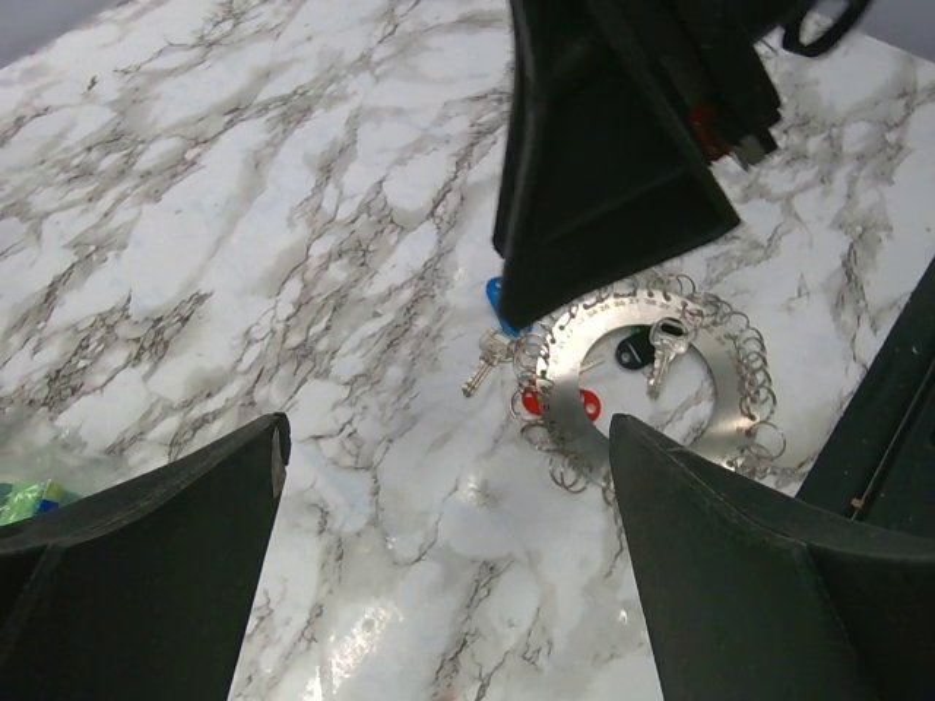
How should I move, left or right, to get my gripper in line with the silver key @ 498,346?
It's right for the silver key @ 498,346.
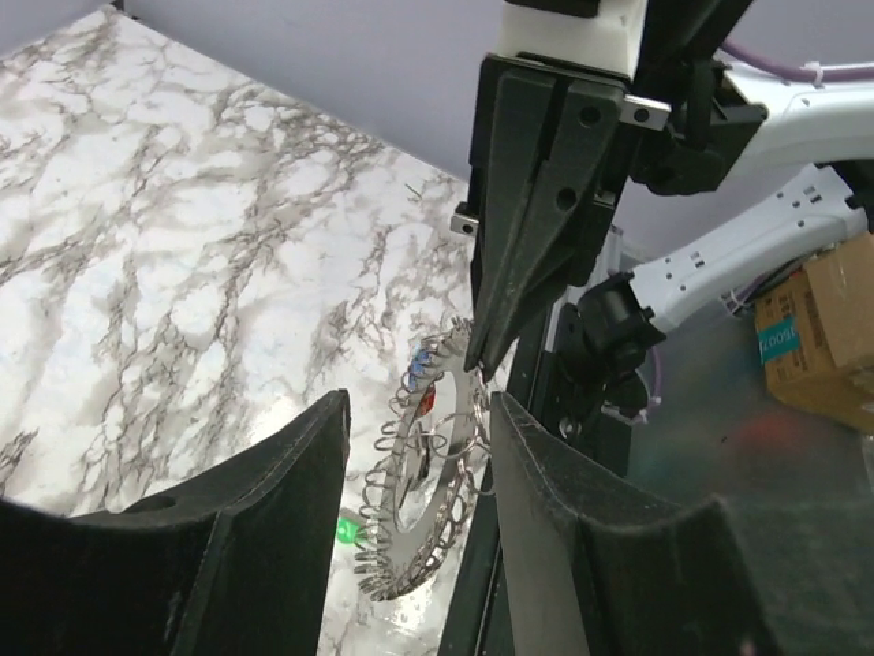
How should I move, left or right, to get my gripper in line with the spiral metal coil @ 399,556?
It's left for the spiral metal coil @ 399,556.
